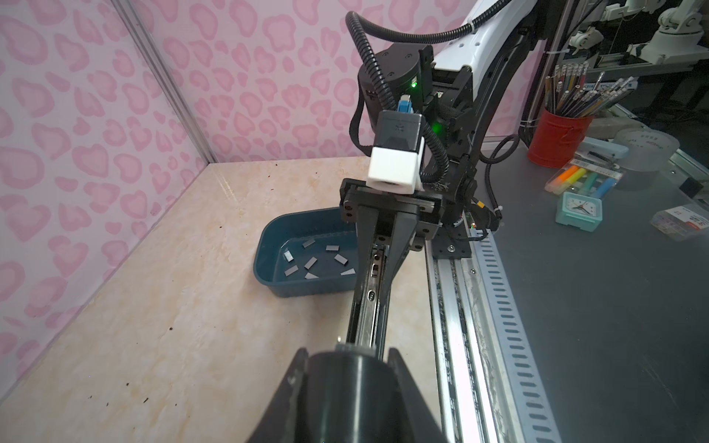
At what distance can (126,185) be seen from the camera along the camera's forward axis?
0.643 meters

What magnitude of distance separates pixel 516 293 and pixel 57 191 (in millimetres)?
904

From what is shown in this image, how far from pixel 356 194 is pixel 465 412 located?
0.999 feet

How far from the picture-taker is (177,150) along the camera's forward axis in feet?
2.597

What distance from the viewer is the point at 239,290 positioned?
49.8 cm

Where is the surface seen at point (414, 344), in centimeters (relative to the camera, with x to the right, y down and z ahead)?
(10.7, 18.0, 38.4)

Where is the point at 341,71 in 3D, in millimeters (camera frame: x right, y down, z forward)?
(-10, -384, 681)

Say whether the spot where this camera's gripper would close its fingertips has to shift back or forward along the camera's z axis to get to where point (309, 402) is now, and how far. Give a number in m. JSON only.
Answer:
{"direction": "back", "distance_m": 0.028}

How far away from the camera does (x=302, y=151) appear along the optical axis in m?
0.862

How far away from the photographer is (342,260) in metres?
0.500

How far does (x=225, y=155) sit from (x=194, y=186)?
17.9cm

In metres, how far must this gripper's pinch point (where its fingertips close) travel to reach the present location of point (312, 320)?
0.362

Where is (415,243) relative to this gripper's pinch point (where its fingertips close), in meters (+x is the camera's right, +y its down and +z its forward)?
(0.076, -0.028, 0.171)

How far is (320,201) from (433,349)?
16.10 inches

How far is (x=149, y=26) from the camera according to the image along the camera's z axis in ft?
2.173

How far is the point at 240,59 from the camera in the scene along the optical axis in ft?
2.269

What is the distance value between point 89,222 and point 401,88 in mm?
731

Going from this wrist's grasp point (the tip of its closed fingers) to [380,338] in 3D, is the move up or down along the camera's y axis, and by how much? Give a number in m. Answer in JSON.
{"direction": "down", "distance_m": 0.031}

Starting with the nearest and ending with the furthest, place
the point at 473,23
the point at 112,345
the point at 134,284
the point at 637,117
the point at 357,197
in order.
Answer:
the point at 357,197 < the point at 473,23 < the point at 112,345 < the point at 134,284 < the point at 637,117

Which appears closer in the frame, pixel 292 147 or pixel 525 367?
pixel 525 367

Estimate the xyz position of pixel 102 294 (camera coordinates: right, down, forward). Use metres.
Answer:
(-0.531, 0.151, 0.543)

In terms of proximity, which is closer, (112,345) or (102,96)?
(112,345)

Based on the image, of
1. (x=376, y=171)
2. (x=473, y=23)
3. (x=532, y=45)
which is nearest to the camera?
(x=376, y=171)

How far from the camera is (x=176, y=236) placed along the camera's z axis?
0.639 m

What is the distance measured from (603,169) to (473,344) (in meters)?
0.509

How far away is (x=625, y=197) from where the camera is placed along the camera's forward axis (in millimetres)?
504
